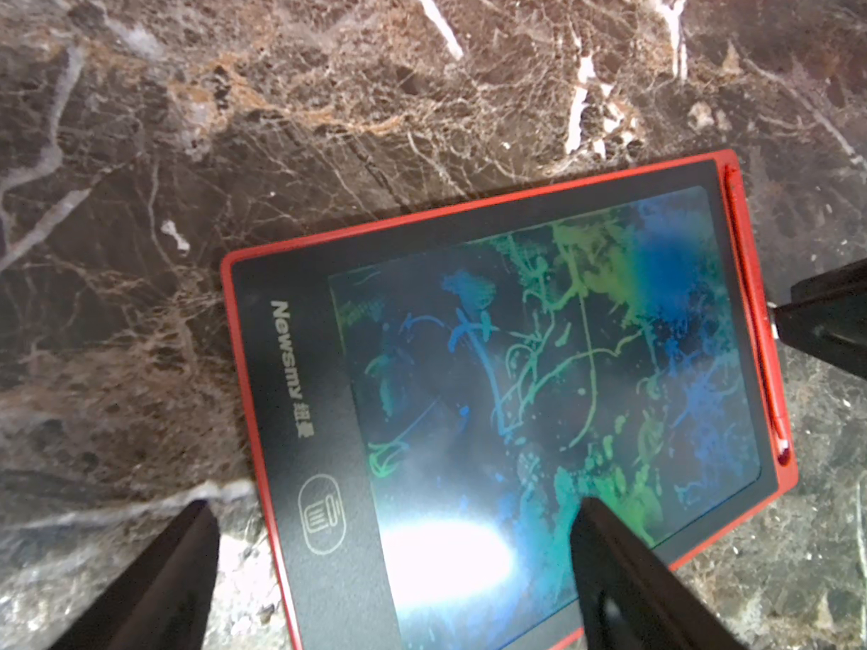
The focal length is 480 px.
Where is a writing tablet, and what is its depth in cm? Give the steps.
Pixel: (518, 353)
Endpoints: (474, 202), (562, 646)
Size in pixels = √((562 - 474)² + (646 - 202)²) = 453 px
Physical size ≈ 14.3 cm
Distance = focal length × physical size / size in pixels = 480 × 14.3 / 453 = 15.2 cm
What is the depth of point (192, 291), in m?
0.127
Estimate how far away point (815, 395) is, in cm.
22.8
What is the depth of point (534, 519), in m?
0.158
